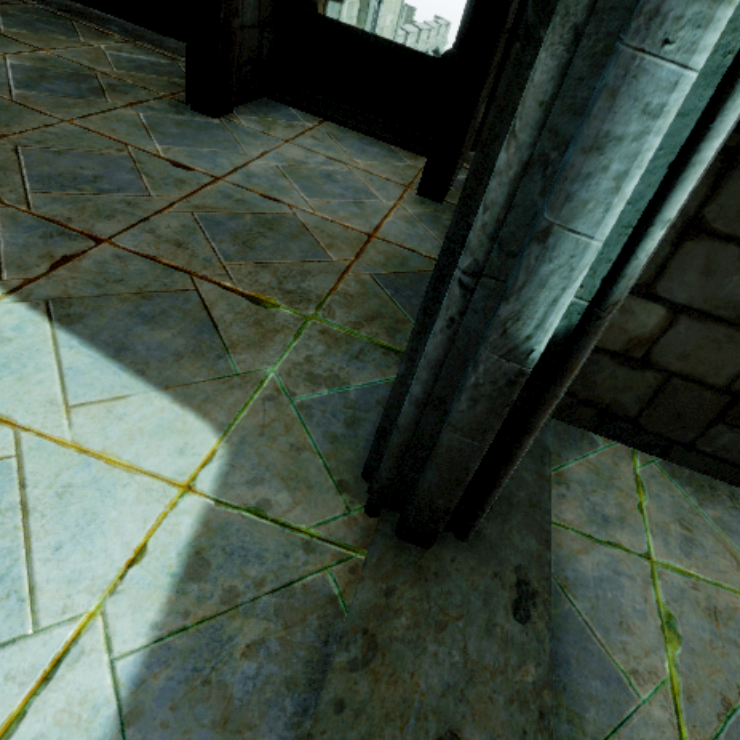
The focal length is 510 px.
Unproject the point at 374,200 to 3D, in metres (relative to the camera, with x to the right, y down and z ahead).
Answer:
(0.05, -1.44, 4.25)

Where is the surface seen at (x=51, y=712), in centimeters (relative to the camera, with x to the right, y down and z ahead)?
(-78, 85, 142)

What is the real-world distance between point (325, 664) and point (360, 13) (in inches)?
819

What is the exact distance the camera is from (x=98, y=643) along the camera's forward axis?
155cm

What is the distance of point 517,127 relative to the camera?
106 cm

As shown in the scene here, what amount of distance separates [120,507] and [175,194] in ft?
7.84

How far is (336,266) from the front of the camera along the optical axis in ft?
10.9

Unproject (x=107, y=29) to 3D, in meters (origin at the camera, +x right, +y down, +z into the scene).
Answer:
(-2.96, -3.91, 5.99)

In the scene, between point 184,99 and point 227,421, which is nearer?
point 227,421

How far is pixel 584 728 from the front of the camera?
5.28ft

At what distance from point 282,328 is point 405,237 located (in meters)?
1.58

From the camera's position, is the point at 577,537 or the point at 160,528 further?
the point at 577,537

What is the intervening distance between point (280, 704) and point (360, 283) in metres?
2.27

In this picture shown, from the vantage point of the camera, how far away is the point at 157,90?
4.92 metres

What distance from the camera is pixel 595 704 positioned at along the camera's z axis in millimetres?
1669

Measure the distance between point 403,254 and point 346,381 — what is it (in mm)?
1472

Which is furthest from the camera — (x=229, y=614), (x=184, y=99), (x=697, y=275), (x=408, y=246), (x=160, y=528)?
(x=184, y=99)

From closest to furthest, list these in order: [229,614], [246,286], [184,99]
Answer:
[229,614] → [246,286] → [184,99]

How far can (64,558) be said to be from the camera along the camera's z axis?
1.69 meters

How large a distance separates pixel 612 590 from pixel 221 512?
153 cm

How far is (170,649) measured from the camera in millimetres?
1567

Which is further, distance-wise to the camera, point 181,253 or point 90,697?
point 181,253

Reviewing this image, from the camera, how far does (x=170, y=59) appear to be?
573 centimetres
